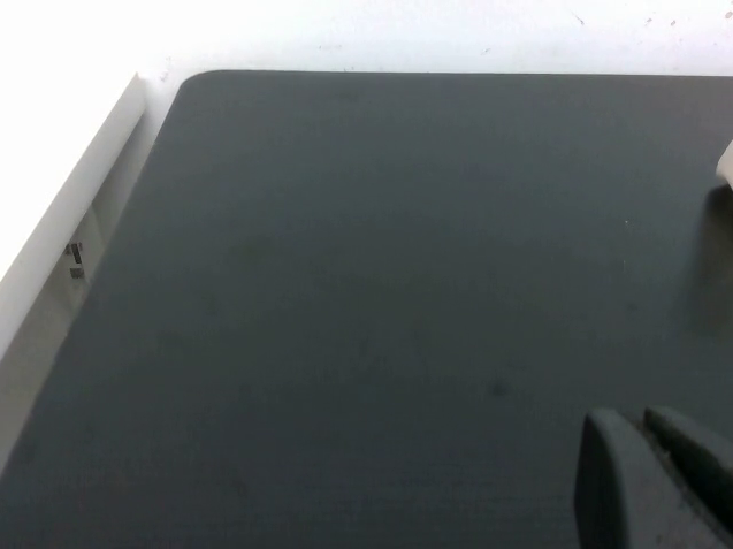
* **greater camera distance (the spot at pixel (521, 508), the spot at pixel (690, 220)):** the spot at pixel (690, 220)
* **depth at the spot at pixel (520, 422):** 0.306 m
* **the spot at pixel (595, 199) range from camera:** 0.440 m
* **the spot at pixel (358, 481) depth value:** 0.283 m
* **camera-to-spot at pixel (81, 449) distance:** 0.294 m
